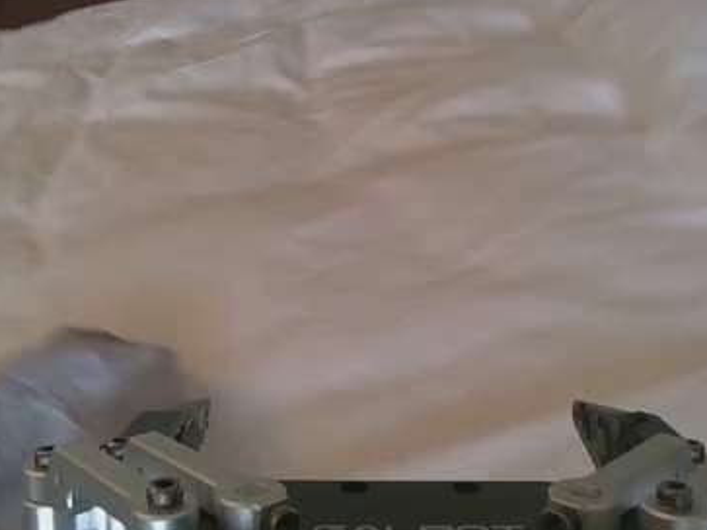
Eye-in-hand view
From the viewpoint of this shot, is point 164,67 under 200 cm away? yep
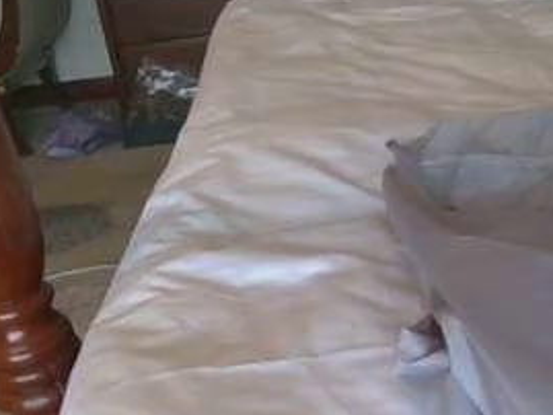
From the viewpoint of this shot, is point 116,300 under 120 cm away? yep
